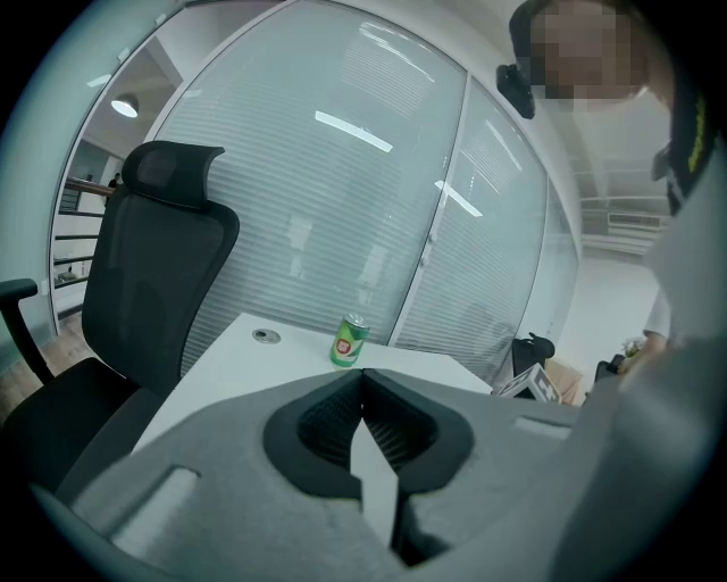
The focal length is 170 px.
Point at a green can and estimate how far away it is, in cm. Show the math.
Position in the image: (352, 334)
Edges: (337, 335), (362, 346)
Apparent span = sqrt((362 - 337)^2 + (346 - 335)^2) = 27 px
Real span: about 5.9 cm
Distance = focal length * real span / apparent span = 170 * 5.9 / 27 = 37.1 cm
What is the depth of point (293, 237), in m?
0.479
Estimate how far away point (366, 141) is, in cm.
47.5
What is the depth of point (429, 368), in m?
0.502
